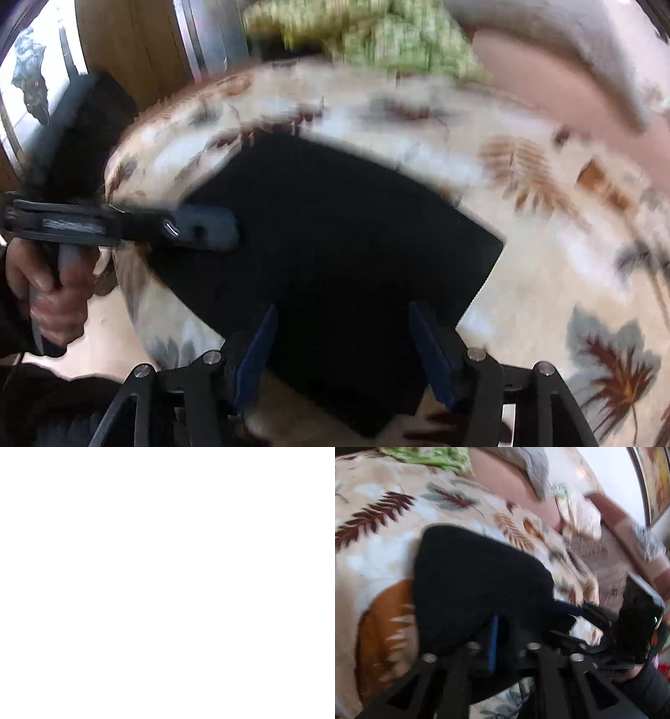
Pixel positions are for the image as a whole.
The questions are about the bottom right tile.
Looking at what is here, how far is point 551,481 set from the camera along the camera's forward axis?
0.76 meters

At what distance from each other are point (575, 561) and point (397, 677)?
2.267 feet

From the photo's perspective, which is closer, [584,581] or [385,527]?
[385,527]

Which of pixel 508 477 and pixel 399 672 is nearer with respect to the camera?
pixel 399 672

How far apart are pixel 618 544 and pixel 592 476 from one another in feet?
2.05

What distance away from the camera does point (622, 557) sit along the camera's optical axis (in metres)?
0.57

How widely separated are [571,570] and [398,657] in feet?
1.83

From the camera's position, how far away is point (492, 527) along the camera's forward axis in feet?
0.94

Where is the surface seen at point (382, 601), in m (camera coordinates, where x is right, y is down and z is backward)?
(-0.098, 0.016, -0.086)

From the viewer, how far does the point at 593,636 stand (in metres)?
0.33

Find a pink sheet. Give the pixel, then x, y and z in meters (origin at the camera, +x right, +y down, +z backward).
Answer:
(514, 485), at (0.053, -0.436, -0.532)

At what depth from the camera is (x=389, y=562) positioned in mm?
105

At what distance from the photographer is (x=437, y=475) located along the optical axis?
0.887ft

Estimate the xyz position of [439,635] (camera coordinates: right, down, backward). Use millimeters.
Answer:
(-48, 41, -96)

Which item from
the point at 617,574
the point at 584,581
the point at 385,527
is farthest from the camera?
the point at 617,574

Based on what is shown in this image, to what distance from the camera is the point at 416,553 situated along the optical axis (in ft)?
0.44

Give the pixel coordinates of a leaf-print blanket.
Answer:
(378, 541)

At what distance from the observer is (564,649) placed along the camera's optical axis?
12.8cm

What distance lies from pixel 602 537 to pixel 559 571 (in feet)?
1.83
